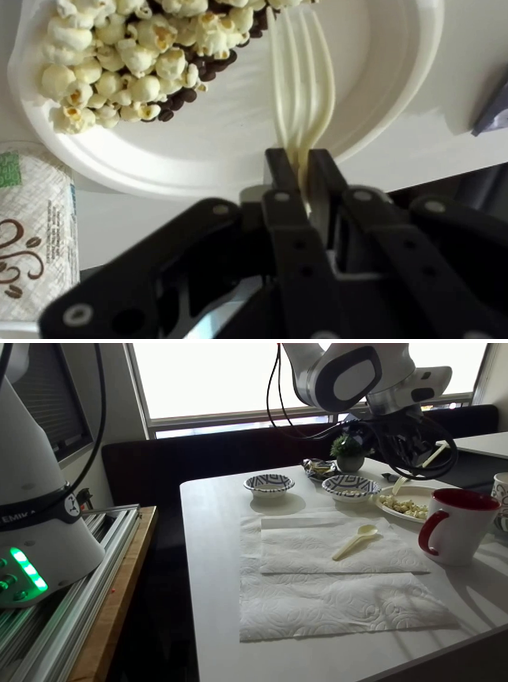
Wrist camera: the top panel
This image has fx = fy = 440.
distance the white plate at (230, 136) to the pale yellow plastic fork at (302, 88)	4.9 inches
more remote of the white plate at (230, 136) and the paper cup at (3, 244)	the white plate
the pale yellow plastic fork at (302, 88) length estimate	2.5 inches
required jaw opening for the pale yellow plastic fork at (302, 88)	1.0 inches
